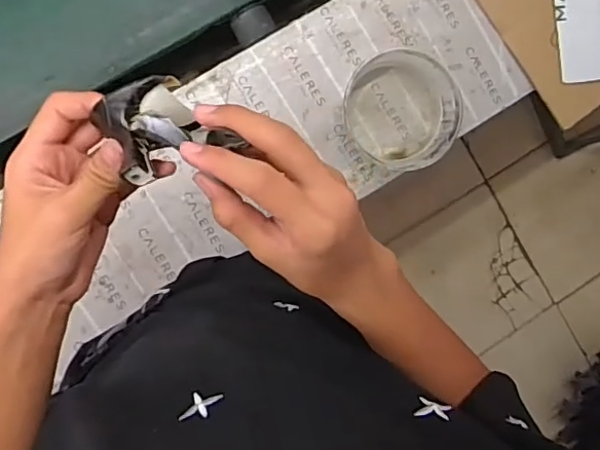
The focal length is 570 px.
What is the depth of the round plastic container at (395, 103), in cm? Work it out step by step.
Edges: (402, 49), (402, 172)
Actual size ≈ 12.6 cm
Size in pixels = 172 - 49 = 123 px
Depth = focal length * actual size / size in pixels = 570 * 12.6 / 123 = 58.4 cm
